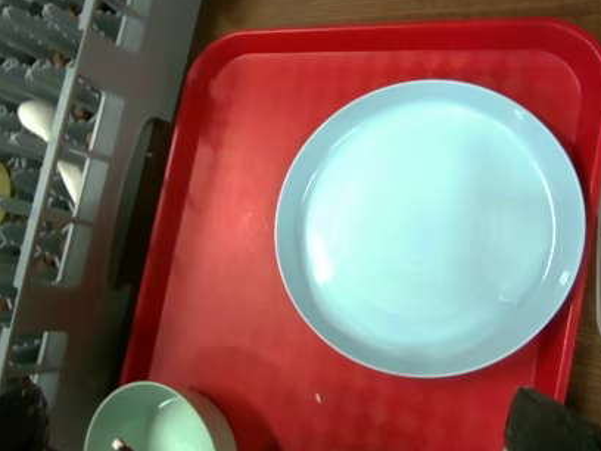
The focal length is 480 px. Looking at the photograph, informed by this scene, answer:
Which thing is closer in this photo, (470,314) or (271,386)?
(470,314)

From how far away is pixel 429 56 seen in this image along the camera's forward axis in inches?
13.03

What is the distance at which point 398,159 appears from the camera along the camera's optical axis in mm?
325

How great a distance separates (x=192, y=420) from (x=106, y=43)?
0.940 feet

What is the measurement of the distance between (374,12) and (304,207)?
0.499ft

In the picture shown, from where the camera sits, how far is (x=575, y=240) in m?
0.267

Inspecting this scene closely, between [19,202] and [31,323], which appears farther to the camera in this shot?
[19,202]

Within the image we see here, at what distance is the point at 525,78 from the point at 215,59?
0.754 ft

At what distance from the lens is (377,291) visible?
31.6 cm

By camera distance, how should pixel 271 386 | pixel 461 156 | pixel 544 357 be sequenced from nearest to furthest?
pixel 544 357
pixel 461 156
pixel 271 386

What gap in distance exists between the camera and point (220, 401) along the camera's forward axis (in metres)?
0.351

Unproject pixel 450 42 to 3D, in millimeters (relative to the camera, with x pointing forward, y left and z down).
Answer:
(323, -99, -122)

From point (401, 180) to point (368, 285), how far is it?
7.3cm

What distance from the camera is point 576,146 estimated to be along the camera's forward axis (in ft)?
0.947

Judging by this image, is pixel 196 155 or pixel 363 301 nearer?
pixel 363 301

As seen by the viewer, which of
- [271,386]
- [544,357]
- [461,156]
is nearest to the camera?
[544,357]

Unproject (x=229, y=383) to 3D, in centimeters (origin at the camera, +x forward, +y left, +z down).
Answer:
(35.1, 5.3, 11.8)

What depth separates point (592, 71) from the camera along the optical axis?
0.938 feet

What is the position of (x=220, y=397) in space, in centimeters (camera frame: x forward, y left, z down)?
(35.2, 6.0, 12.8)

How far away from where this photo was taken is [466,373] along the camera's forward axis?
271 mm

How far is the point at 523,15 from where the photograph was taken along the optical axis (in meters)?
0.312

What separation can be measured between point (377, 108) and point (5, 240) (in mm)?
361

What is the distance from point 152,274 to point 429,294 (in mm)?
215
